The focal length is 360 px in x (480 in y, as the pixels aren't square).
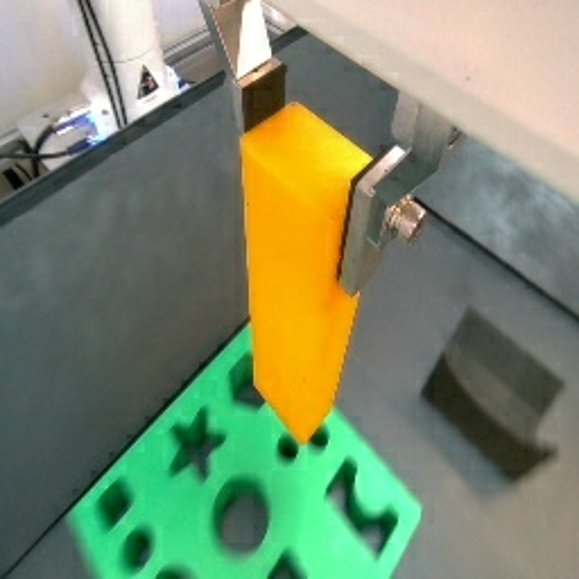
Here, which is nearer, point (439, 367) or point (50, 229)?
point (50, 229)

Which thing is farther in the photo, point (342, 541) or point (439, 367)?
point (439, 367)

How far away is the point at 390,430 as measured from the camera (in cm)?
41.0

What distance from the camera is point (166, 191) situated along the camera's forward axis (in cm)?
40.9

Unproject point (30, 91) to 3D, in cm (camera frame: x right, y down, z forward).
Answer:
(-53.8, -32.1, 74.9)

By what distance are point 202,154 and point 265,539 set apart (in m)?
0.325

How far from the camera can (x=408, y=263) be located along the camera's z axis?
20.89 inches

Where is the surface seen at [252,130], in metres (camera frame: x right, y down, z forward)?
(-0.012, -0.047, 0.138)

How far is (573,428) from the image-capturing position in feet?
1.360

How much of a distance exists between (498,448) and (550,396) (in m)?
0.093

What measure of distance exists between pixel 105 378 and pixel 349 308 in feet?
1.032

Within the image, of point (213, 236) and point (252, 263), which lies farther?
point (213, 236)

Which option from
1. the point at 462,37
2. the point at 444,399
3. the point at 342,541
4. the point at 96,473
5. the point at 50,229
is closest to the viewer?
the point at 462,37

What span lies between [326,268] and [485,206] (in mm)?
504

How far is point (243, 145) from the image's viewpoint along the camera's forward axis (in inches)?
5.36

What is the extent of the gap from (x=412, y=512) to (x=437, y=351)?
0.185 metres

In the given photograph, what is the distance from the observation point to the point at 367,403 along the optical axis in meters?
0.426

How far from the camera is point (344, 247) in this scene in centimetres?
12.5

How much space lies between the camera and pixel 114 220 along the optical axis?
37.9cm

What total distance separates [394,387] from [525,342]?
19.3 centimetres

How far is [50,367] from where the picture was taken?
0.350 meters

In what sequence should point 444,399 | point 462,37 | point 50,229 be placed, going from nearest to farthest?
point 462,37
point 50,229
point 444,399

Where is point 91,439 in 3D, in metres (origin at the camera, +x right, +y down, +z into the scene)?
(-0.204, 0.118, 0.374)
